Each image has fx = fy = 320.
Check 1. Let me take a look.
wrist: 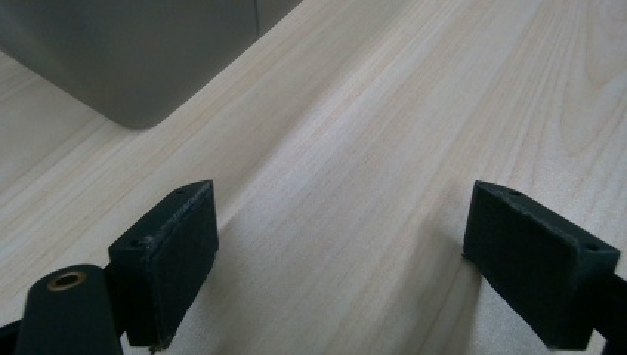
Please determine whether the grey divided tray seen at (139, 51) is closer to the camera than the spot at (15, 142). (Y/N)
Y.
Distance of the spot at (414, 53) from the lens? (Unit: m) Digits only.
0.147
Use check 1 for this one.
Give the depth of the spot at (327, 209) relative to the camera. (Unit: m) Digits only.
0.110
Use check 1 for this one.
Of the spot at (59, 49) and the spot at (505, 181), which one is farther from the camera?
spot at (505, 181)
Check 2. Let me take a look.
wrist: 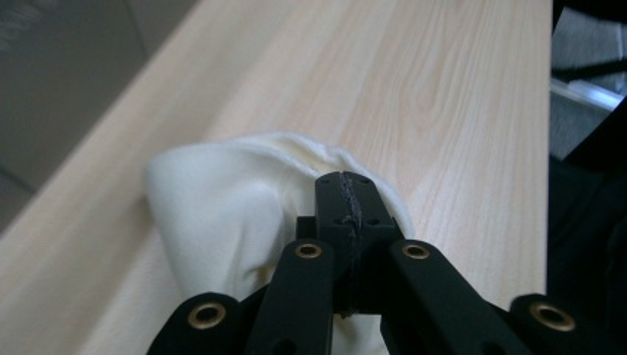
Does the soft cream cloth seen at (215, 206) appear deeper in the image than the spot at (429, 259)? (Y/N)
Y.
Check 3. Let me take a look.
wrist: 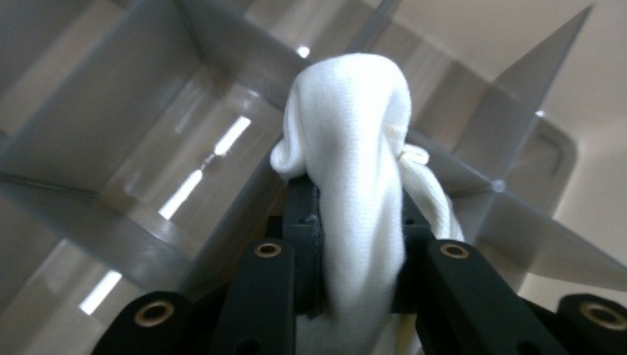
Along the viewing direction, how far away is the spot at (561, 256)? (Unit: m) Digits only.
0.107
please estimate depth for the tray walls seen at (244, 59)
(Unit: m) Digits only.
0.119
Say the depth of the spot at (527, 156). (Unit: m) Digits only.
0.150
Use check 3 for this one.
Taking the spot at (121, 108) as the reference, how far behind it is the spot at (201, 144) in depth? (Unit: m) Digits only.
0.021
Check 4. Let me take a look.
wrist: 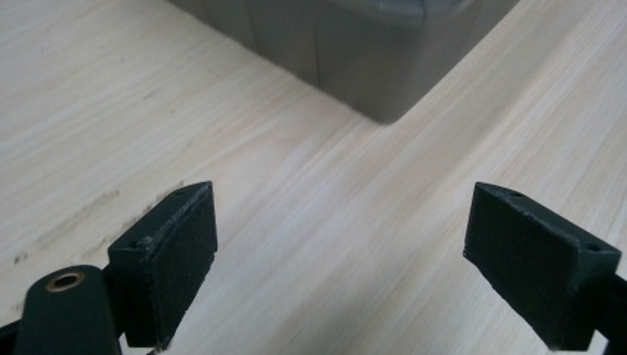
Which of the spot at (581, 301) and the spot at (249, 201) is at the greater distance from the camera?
spot at (249, 201)
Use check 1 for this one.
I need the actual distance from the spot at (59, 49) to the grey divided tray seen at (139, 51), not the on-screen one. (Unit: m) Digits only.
0.020
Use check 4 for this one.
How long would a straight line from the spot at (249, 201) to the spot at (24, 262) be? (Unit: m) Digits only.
0.115
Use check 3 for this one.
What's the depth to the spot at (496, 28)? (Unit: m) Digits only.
0.132
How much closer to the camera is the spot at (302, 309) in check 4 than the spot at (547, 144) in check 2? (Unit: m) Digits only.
0.030
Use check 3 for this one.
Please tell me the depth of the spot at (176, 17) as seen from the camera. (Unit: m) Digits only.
0.113
